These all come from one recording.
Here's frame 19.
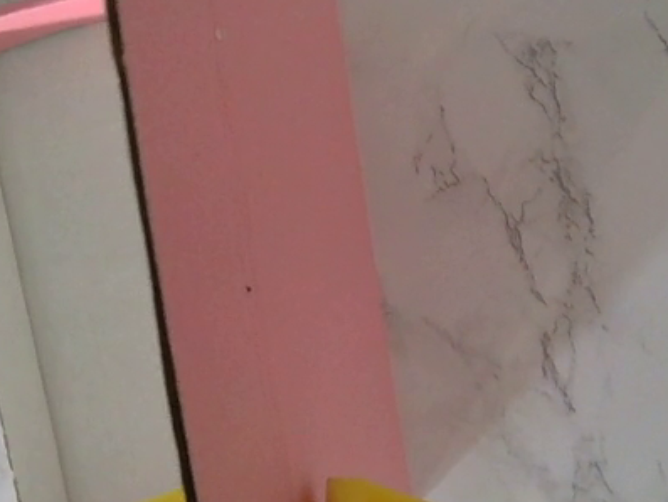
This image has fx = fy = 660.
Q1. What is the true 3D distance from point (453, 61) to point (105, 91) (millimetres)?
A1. Approximately 121 millimetres.

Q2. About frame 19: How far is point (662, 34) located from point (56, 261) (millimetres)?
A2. Looks like 221 millimetres.

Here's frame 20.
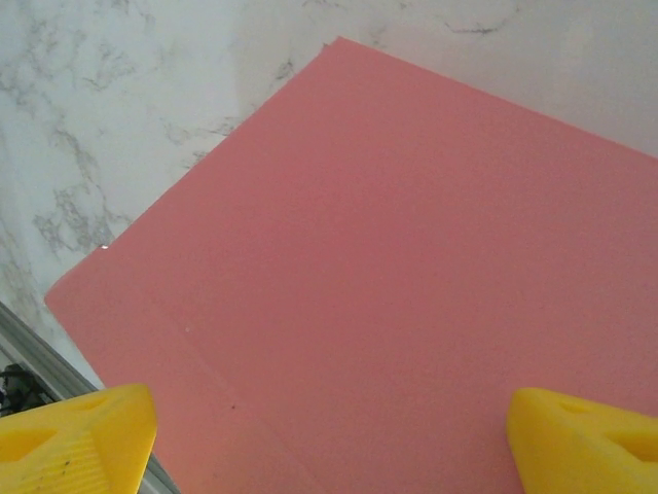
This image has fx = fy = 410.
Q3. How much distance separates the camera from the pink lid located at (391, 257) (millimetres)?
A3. Close to 125 millimetres.

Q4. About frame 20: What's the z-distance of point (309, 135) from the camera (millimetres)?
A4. It's roughly 154 millimetres from the lens.

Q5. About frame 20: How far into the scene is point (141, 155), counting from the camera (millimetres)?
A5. 306 millimetres, roughly.

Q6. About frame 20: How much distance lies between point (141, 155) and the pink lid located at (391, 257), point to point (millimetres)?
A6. Straight line: 253 millimetres.

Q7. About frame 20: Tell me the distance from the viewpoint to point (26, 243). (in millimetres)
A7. About 424 millimetres from the camera.

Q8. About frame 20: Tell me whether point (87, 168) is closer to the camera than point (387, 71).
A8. nope

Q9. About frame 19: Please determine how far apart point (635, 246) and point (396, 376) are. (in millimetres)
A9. approx 91 millimetres

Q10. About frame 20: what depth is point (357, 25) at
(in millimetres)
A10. Depth: 202 millimetres.

